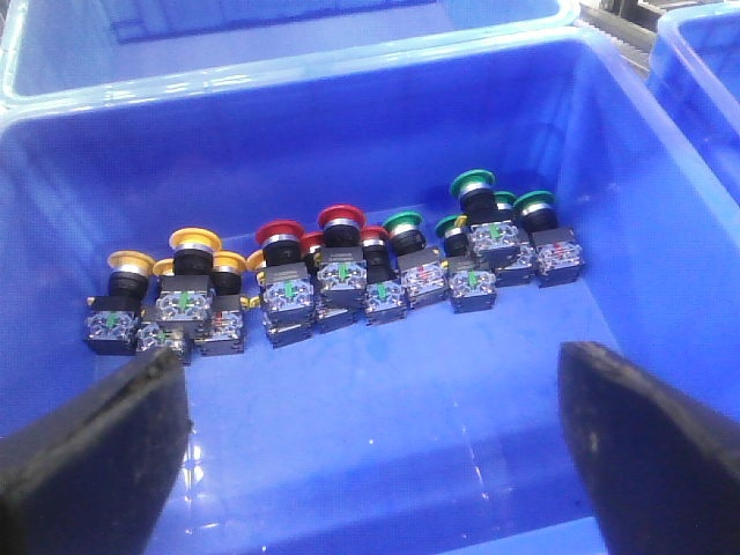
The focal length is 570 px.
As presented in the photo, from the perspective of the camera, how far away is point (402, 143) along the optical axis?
1.475 ft

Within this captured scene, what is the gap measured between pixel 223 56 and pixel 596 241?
1.487ft

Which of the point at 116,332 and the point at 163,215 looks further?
the point at 163,215

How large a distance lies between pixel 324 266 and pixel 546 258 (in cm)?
17.8

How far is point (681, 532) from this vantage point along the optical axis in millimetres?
74

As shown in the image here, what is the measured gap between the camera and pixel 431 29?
2.196 feet

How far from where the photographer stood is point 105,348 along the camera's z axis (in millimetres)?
427

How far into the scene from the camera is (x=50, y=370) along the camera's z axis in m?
0.366

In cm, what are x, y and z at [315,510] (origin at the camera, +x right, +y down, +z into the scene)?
(-3.7, 17.1, 37.8)

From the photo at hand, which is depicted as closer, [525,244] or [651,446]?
[651,446]

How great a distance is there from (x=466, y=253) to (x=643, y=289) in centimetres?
13.0

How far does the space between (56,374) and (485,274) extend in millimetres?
310

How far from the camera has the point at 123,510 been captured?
8.1cm

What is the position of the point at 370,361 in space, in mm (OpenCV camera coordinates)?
(0, 84, 437)

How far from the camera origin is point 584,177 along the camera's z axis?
44.4 centimetres

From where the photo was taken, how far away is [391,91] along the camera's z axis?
408 mm

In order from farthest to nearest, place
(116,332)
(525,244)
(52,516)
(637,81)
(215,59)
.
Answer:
(215,59) > (525,244) > (116,332) > (637,81) > (52,516)

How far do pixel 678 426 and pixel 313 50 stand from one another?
2.093 ft

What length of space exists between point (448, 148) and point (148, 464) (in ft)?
1.334

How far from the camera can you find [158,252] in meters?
0.488

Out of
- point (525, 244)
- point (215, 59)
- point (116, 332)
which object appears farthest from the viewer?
point (215, 59)

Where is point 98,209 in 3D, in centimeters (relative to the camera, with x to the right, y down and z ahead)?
(-20.9, -3.2, 43.8)

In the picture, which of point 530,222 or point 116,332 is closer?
point 116,332
